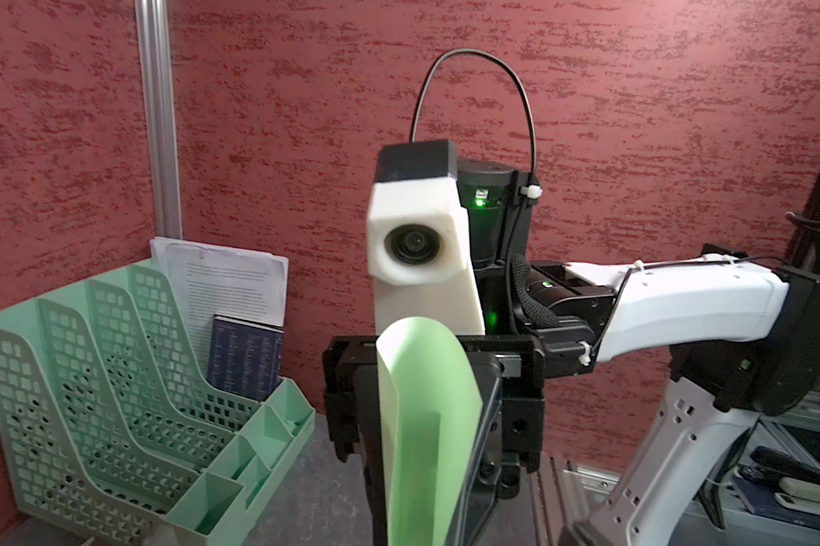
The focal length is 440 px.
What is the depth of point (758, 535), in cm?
70.2
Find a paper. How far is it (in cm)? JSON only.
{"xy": [222, 280], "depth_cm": 78.1}
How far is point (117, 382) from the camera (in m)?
0.718
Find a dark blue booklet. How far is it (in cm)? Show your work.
Pixel: (244, 359)
Endpoints: (240, 395), (249, 321)
Size in the image = √((249 − 240)² + (395 − 321)²) = 75 px
True size ≈ 12.7 cm
Depth = focal length × true size / size in the image = 440 × 12.7 / 75 = 74.5 cm
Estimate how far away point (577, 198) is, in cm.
67.0
